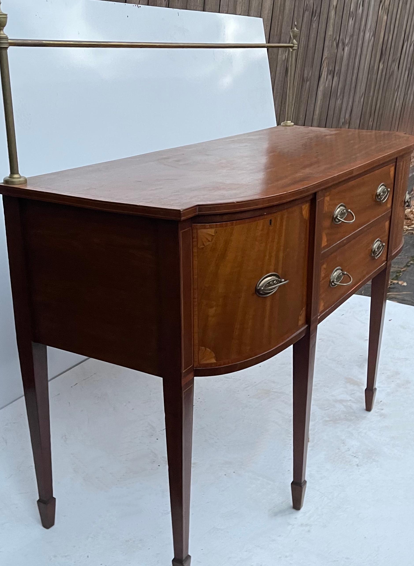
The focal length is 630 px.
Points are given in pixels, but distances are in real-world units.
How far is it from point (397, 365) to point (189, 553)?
4.22 feet

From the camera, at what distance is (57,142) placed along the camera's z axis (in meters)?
2.08

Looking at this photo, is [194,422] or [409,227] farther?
[409,227]

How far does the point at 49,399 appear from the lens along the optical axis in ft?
7.03

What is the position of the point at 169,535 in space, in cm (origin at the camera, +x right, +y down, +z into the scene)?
(-9, 63, 158)

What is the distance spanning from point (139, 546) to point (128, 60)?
1.64 metres

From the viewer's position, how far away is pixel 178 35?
253 centimetres

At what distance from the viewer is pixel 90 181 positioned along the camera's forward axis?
1394mm

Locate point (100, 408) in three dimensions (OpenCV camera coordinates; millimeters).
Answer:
(-353, 419, 2095)

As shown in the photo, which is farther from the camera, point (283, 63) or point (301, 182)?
point (283, 63)

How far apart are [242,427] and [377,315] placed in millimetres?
596

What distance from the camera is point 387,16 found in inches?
210

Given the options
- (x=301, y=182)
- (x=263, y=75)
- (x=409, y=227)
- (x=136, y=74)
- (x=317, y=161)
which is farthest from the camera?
(x=409, y=227)

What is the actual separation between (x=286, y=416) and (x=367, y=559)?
0.64 metres

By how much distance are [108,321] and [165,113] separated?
1.39 m

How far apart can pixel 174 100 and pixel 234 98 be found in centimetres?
45

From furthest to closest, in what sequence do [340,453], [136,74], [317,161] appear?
1. [136,74]
2. [340,453]
3. [317,161]

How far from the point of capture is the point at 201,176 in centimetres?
147

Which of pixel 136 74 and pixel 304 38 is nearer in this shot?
pixel 136 74

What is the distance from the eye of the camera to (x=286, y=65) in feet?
11.7

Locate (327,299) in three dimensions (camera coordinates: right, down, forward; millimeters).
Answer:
(313, 43, 1632)

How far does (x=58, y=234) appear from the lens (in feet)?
4.29

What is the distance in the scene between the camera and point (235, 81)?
2.87m
